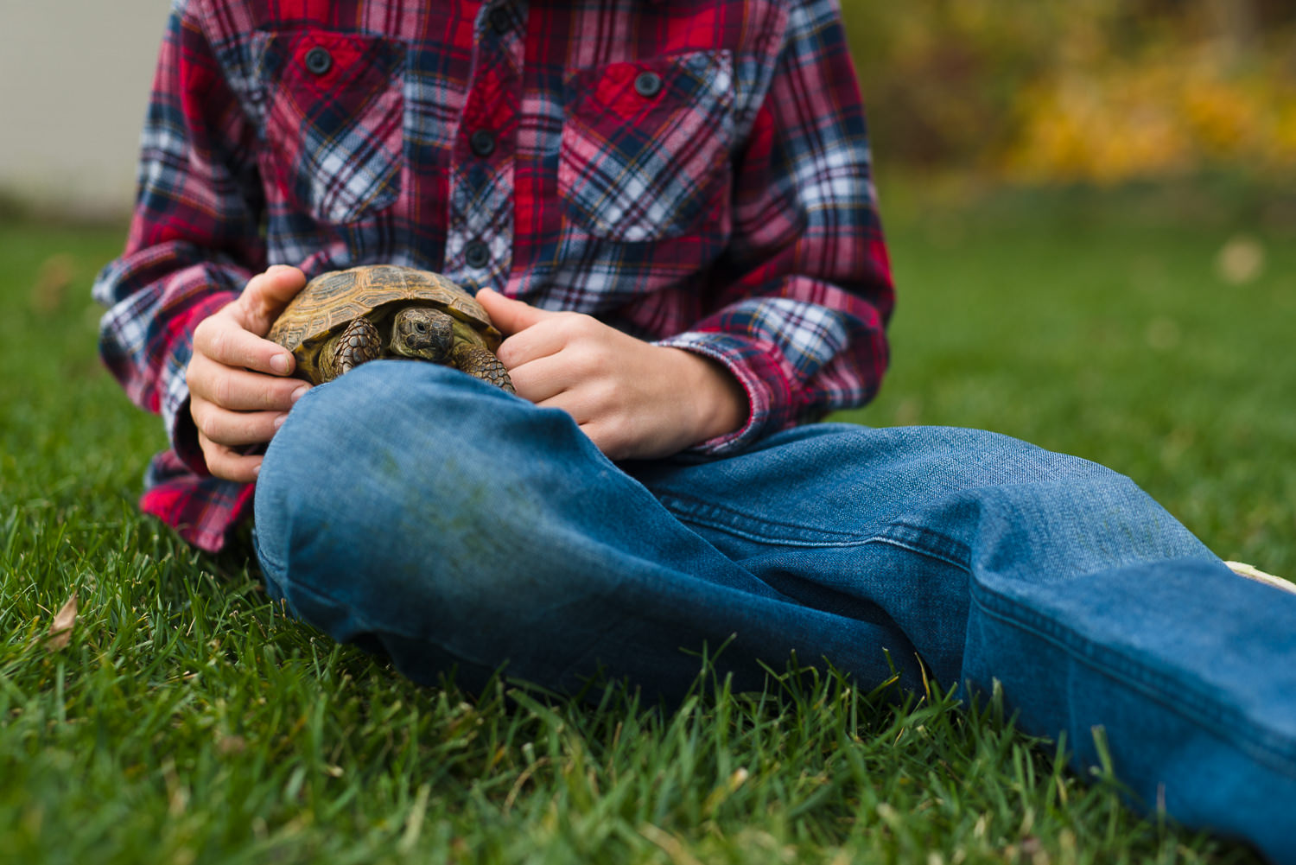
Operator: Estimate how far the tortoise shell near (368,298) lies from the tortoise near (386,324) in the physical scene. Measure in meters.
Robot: 0.022 m
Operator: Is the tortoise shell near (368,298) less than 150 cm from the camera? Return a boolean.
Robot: true
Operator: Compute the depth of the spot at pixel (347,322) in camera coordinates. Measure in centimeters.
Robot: 66.2 cm
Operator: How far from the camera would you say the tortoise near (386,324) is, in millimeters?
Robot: 686 mm
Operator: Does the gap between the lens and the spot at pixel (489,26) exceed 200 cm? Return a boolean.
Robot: false
